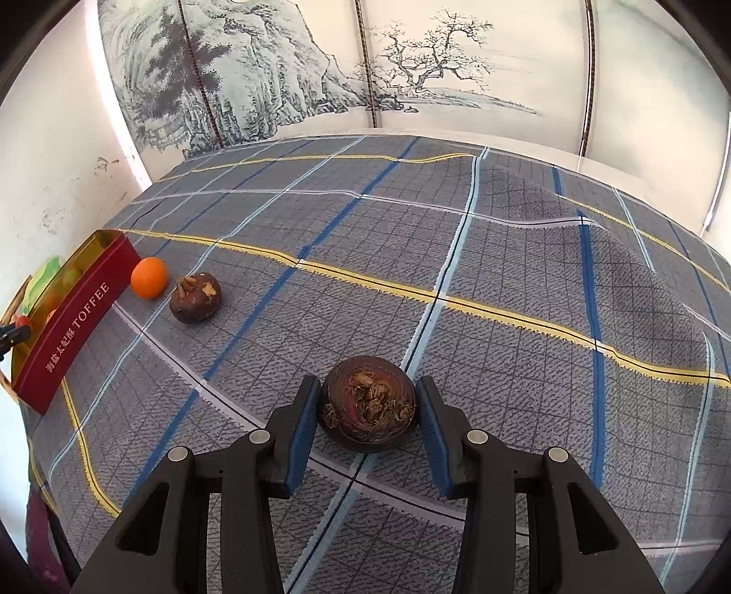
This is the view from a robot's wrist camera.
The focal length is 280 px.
Who's farther from the camera here, the spot at (240, 327) or the spot at (312, 473)?
the spot at (240, 327)
What depth would a depth sensor at the camera report for the spot at (498, 334)? (Unit: cm)
14.3 centimetres
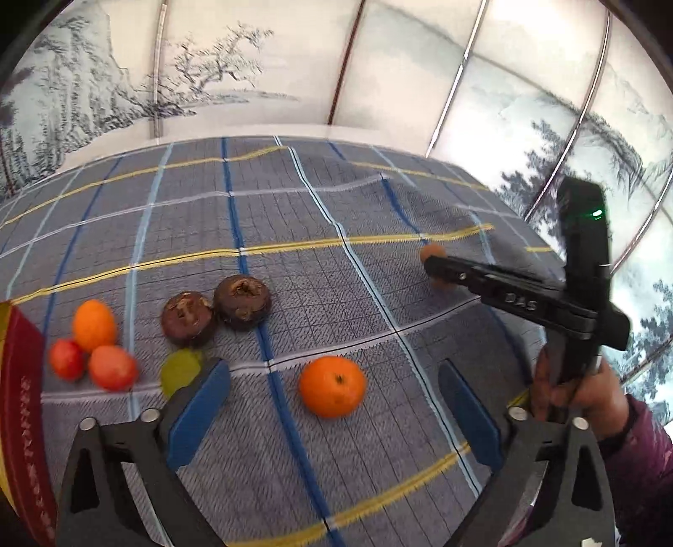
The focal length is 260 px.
Who's farther from the camera here, the spot at (258, 194) or the spot at (322, 482)?
the spot at (258, 194)
What depth would a depth sensor at the camera report for the spot at (408, 477)? (Unit: cm)
12.9 centimetres
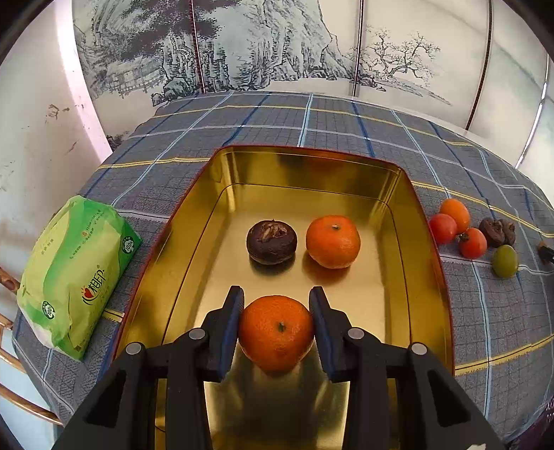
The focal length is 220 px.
Who's farther from the camera here, the spot at (202, 200) or the spot at (129, 207)?
the spot at (129, 207)
What depth would a depth sensor at the camera report for the spot at (210, 288)? (Unit: cm)
15.4 centimetres
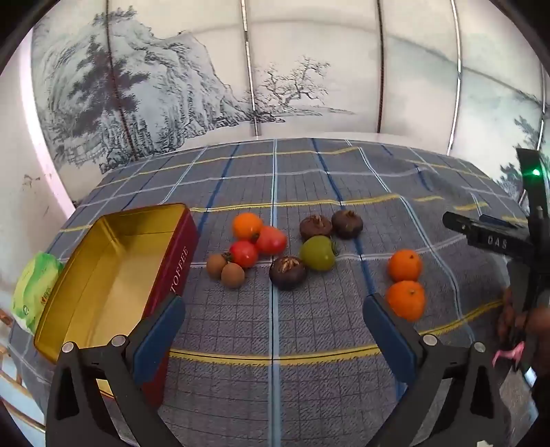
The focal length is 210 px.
Who's farther from the camera here, the spot at (348, 291) or the spot at (379, 66)?
the spot at (379, 66)
What depth would a depth sensor at the camera report for the spot at (386, 178)? (Unit: cm)
36.7 centimetres
